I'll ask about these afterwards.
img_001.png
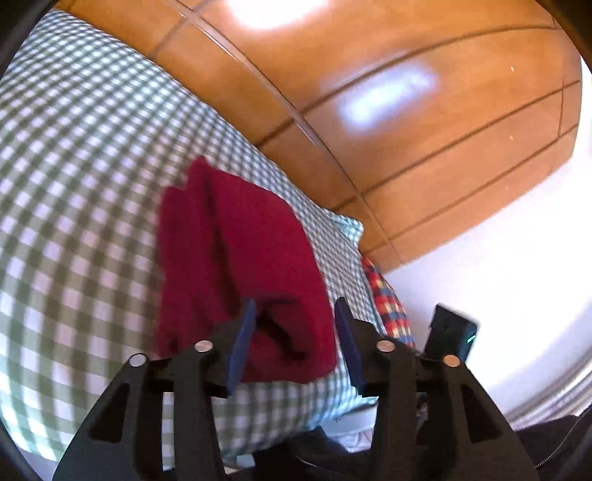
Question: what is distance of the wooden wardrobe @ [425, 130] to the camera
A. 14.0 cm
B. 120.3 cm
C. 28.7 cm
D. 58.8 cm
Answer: D.

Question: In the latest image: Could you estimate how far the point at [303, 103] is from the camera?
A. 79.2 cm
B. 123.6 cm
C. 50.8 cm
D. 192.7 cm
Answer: C.

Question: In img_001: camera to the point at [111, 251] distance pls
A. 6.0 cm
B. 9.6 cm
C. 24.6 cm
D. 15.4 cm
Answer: D.

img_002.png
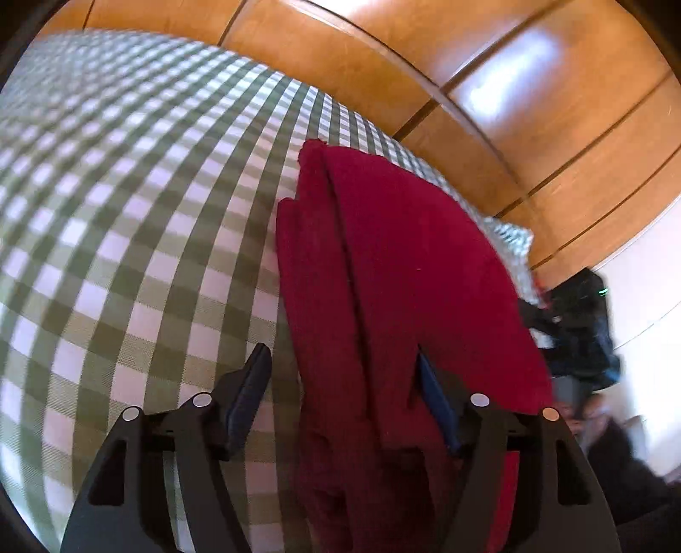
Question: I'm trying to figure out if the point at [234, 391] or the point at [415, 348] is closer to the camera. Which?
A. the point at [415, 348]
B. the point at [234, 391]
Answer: B.

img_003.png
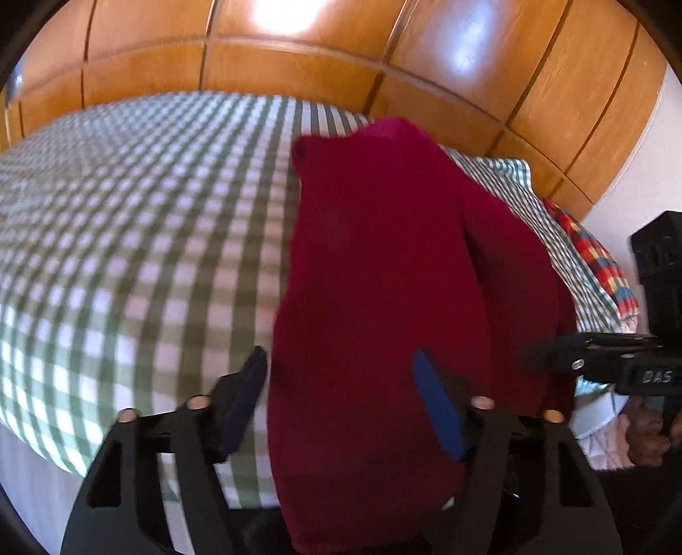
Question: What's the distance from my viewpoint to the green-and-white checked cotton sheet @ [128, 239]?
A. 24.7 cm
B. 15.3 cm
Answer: B.

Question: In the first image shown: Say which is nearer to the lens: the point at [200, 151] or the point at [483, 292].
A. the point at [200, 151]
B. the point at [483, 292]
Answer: A.

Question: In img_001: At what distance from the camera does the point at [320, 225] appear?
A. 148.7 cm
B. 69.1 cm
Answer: B.

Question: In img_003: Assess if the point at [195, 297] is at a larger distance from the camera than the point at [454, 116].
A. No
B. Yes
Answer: A.

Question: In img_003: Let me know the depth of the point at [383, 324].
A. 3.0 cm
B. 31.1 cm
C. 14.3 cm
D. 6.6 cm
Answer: C.

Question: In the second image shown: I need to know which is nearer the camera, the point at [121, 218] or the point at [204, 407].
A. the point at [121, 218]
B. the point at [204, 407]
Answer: B.

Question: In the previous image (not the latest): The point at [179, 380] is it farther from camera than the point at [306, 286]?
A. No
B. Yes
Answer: A.

